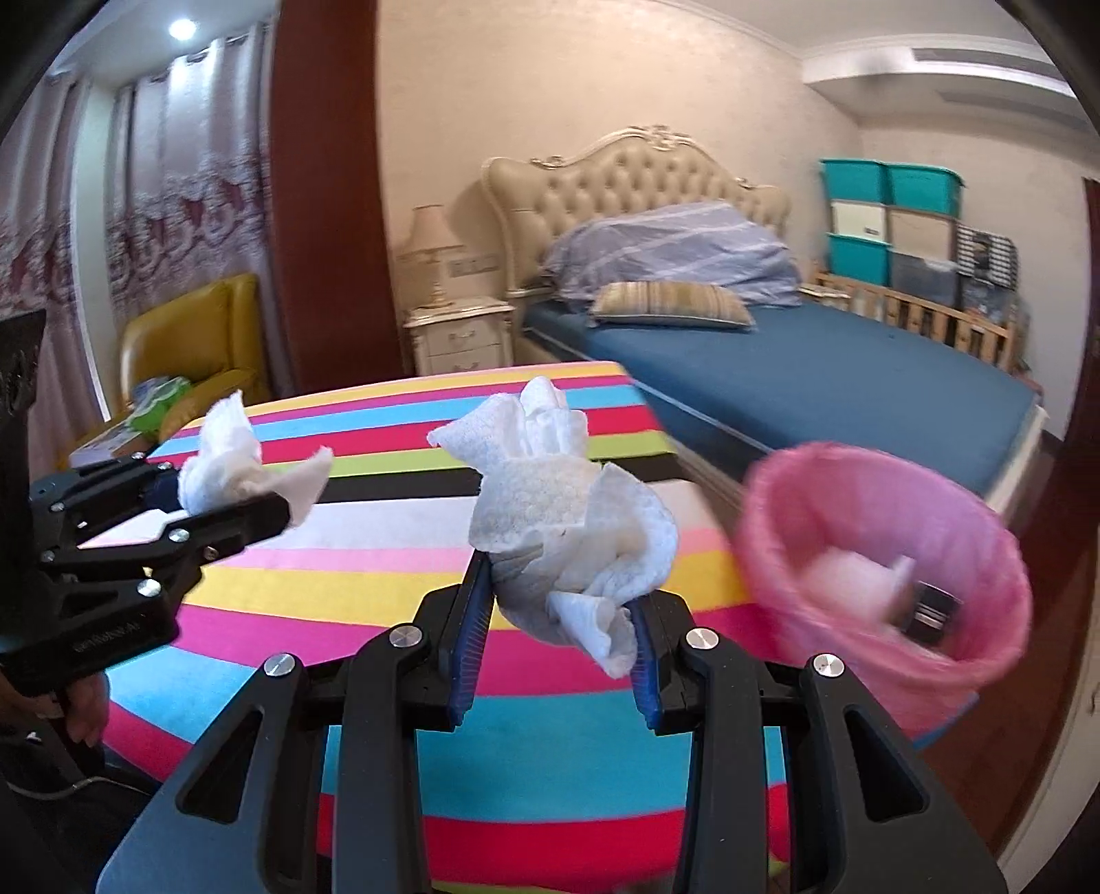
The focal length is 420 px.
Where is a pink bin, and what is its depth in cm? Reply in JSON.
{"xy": [811, 498], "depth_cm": 29.6}
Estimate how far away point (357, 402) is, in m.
0.546
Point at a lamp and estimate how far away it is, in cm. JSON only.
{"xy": [430, 237], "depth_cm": 168.9}
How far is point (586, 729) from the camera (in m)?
0.158
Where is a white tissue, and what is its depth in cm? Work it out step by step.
Location: (575, 535)
Endpoints: (492, 565), (654, 492)
Apparent size = √((654 − 492)² + (565 − 492)²) = 178 px
Real size ≈ 4.4 cm
Distance = focal length × real size ÷ apparent size = 420 × 4.4 ÷ 178 = 10.4 cm
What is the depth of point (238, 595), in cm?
22.7
